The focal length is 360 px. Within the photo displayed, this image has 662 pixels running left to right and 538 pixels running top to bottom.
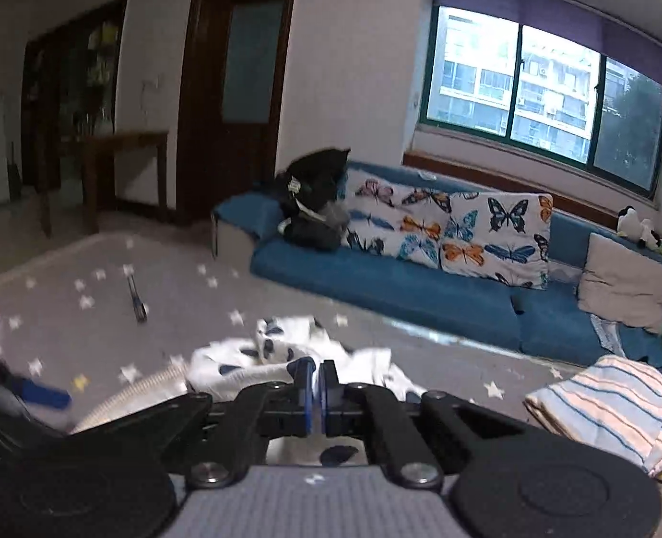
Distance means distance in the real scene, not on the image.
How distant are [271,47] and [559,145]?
7.342 ft

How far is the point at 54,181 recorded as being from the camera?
11.001 ft

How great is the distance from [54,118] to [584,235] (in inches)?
195.98

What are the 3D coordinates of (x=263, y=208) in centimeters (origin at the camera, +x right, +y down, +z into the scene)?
(-28.4, -25.8, 147.3)

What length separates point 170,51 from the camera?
2.171m

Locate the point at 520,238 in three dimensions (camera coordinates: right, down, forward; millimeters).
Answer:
(949, -160, 1606)

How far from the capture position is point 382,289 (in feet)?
4.382

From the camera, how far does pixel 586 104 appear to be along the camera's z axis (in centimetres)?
194.9

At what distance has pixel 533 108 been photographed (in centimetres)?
213.5

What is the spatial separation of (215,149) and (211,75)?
1.981ft

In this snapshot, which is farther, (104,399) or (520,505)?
(104,399)

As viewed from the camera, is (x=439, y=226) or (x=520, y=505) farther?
(x=439, y=226)

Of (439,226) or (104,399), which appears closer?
(104,399)

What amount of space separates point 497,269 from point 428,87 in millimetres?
1537

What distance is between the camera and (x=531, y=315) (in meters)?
1.320

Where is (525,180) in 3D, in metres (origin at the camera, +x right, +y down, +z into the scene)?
(1.346, -0.621, 2.159)

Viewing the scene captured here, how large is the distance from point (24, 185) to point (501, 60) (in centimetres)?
545.9

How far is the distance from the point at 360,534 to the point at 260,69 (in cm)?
279.4

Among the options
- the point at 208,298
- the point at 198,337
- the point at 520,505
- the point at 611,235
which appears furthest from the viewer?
the point at 611,235

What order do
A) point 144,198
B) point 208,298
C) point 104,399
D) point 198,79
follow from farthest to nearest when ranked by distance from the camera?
point 144,198, point 198,79, point 208,298, point 104,399

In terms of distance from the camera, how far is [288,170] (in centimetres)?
199.4

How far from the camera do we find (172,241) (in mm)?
2386

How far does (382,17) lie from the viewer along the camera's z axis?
168.4 centimetres
